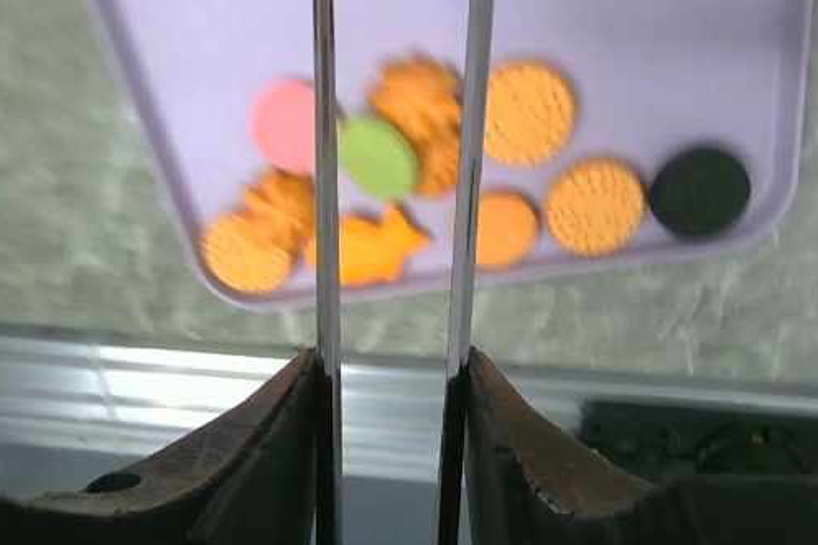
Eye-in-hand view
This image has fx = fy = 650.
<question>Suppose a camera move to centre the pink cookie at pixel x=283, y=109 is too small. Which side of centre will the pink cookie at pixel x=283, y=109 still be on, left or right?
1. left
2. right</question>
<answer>1</answer>
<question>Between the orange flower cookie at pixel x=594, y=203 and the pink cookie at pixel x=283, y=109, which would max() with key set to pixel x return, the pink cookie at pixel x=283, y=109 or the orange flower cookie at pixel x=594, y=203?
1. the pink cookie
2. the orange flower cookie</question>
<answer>2</answer>
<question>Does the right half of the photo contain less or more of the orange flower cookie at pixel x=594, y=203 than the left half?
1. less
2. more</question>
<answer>2</answer>
